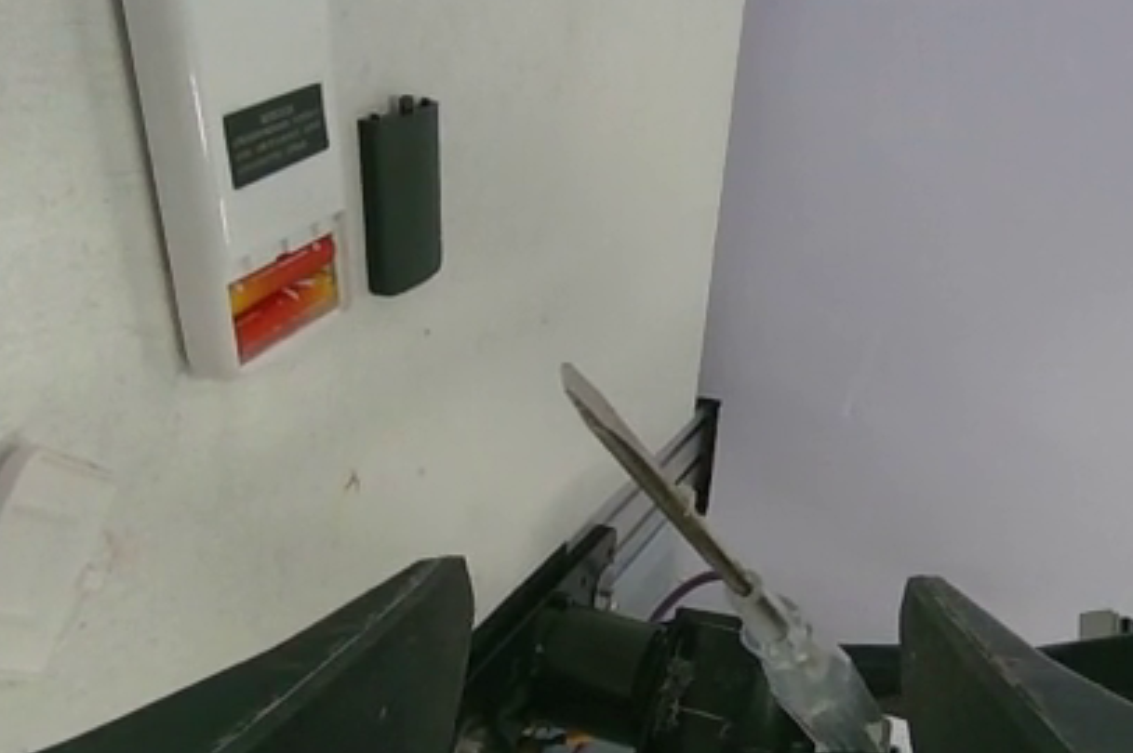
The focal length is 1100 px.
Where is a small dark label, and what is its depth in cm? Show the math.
Location: (272, 132)
Opposite edges: (264, 101), (288, 167)
Apparent size = √((288 − 264)² + (167 − 101)²) = 70 px
Real size ≈ 1.6 cm
Distance = focal length × real size ÷ apparent size = 1100 × 1.6 ÷ 70 = 25.1 cm
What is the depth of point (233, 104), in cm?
24.2
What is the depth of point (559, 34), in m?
0.44
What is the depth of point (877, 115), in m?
0.71
